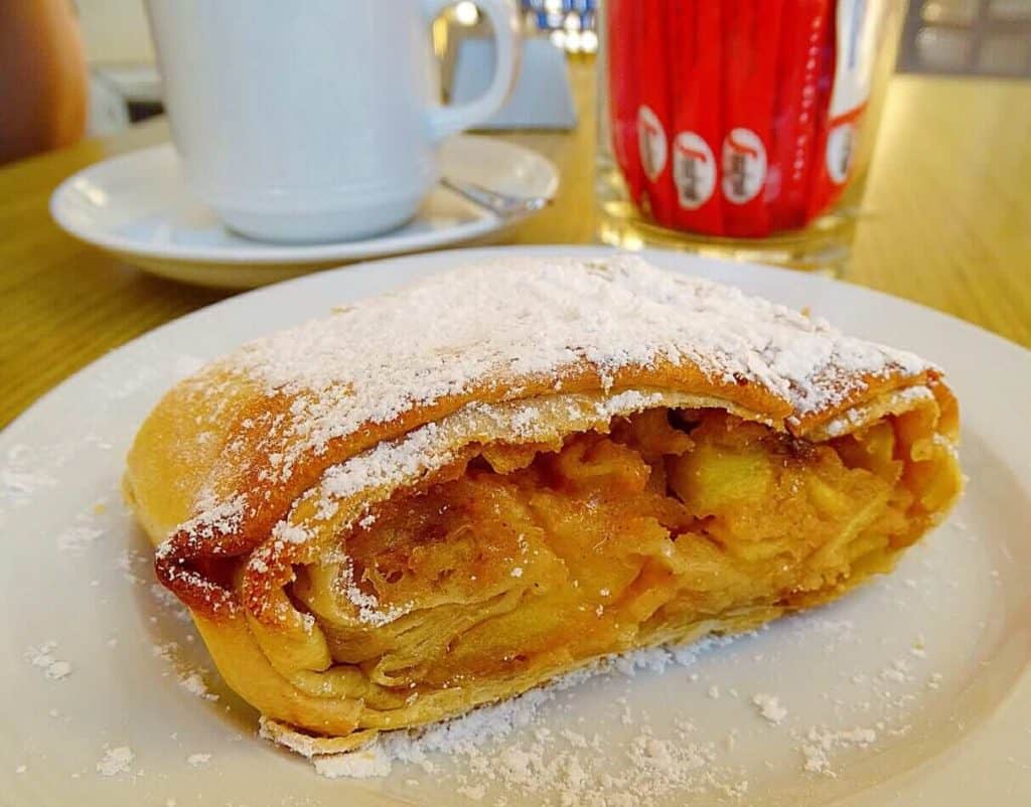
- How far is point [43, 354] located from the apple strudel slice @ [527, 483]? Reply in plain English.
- Estimated: 14.6 cm.
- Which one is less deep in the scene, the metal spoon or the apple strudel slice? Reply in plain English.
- It looks like the apple strudel slice is nearer.
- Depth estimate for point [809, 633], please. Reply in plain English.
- Roughly 24.3 cm from the viewpoint.
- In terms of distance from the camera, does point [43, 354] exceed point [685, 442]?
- Yes
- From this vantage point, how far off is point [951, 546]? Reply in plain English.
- Around 25.4 cm.
